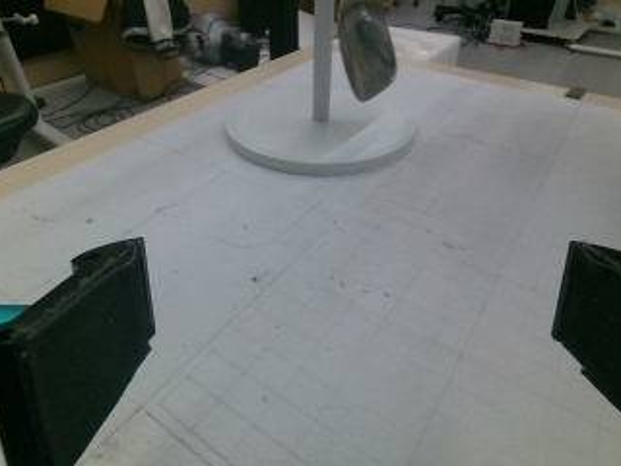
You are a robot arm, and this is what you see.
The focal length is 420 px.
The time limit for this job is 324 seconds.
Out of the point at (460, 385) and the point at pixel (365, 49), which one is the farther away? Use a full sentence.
Of the point at (460, 385) and the point at pixel (365, 49), the more remote from the camera is the point at pixel (365, 49).
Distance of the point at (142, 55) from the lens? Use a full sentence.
The z-distance from the camera to the point at (142, 55) is 2.007 m.
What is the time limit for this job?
324 seconds
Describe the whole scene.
A white work surface with faint lines and small dark specks fills most of the view, with a black gripper finger on each side. Towards the far end, a pole rises from a round white base, and a shiny, rounded metal piece hangs next to it. Behind the table is a cluttered room with a cardboard box, cables and assorted equipment on the floor.
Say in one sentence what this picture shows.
Two black gripper fingers reach over a white, lightly marked table where a shiny metal utensil-like object hangs beside a pole on a round white base.
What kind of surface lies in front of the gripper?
A white tabletop with faint grid lines
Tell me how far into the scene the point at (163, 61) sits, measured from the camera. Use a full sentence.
Looking through the camera, the point at (163, 61) is about 2.110 m away.
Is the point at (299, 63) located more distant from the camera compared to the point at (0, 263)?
yes
